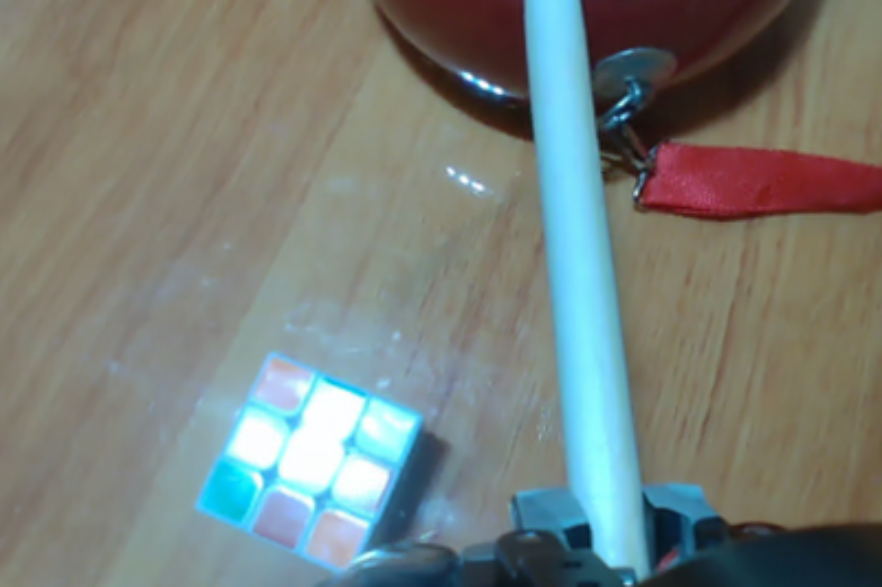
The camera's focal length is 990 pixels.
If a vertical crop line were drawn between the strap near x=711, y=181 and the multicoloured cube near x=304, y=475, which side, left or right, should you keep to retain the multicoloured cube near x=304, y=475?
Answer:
left
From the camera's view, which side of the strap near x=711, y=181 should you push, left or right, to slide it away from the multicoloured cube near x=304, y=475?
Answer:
left
